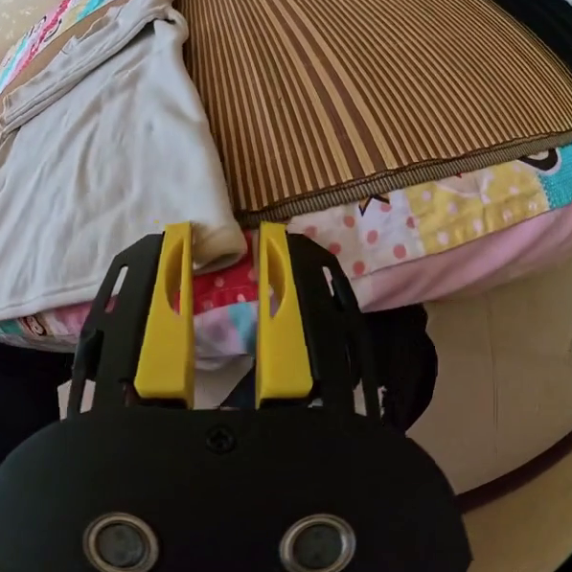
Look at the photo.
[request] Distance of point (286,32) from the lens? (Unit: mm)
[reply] I'd say 181 millimeters.
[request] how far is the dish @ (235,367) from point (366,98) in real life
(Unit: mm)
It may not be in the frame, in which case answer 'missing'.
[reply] missing
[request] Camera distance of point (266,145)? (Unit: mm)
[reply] Looks like 167 millimeters.
